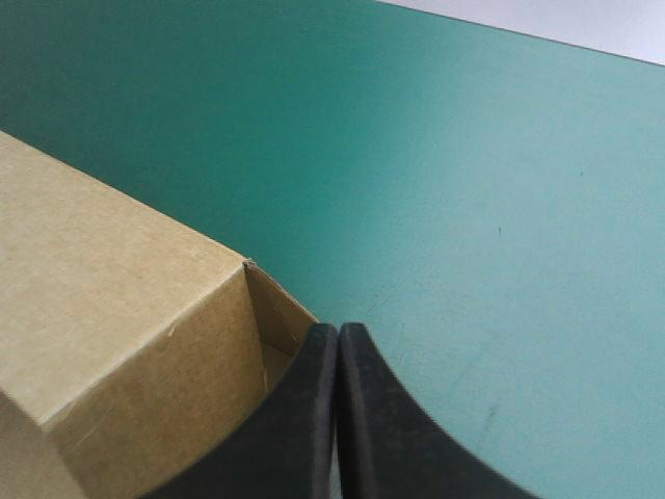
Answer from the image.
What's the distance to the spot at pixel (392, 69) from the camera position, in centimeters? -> 51.8 centimeters, roughly.
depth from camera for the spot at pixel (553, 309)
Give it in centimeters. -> Roughly 39.5 centimeters from the viewpoint.
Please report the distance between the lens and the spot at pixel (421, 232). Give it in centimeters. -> Its depth is about 43.8 centimeters.
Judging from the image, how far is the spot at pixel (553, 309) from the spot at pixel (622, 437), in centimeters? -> About 9.5 centimeters apart.
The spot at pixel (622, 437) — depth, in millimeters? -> Looks like 351 millimeters.
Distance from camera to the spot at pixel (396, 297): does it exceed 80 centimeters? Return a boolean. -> false
